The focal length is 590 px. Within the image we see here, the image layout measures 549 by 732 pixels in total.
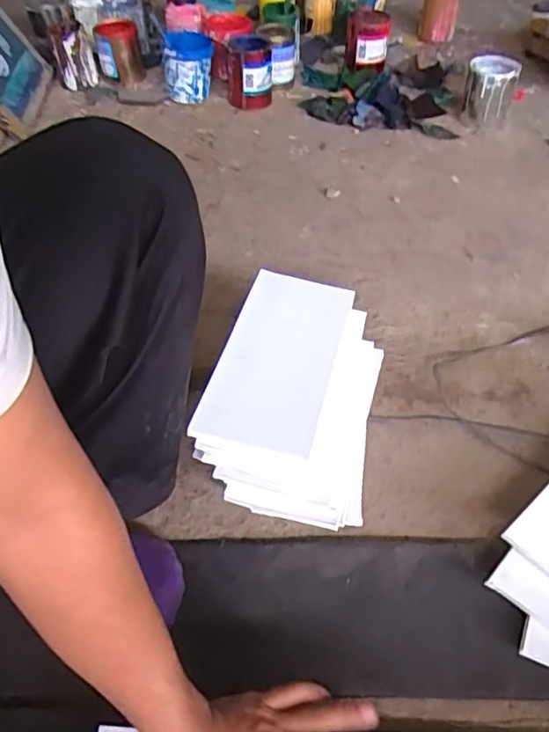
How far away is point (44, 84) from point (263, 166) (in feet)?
2.01

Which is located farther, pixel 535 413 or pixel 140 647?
pixel 535 413

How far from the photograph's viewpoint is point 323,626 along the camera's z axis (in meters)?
0.64

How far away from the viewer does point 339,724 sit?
0.51 m

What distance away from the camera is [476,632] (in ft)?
2.04

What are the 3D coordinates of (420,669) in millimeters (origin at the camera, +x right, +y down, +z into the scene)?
(152, 315, 609)

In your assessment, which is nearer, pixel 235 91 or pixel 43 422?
pixel 43 422

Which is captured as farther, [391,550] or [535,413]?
[535,413]

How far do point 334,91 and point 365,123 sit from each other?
0.14 meters

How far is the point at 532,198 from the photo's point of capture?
46.57 inches

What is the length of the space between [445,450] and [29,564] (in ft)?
1.85

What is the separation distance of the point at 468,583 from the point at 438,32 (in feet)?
5.08

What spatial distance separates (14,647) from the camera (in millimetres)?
636

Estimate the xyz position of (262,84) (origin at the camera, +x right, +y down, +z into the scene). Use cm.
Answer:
(-2.7, -63.9, 132.8)

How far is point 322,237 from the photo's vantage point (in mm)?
1086

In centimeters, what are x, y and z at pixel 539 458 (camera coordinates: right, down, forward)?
(34.8, 12.2, 76.8)

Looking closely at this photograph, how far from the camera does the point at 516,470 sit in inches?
30.10

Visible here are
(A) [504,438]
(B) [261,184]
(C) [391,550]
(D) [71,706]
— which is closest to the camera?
(D) [71,706]

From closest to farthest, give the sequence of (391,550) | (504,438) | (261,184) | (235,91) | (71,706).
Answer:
1. (71,706)
2. (391,550)
3. (504,438)
4. (261,184)
5. (235,91)

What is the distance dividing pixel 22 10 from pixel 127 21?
1.837ft

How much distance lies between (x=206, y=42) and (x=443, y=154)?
0.59 metres

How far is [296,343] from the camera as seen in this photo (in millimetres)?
753

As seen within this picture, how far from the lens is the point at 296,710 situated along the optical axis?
52.1 centimetres
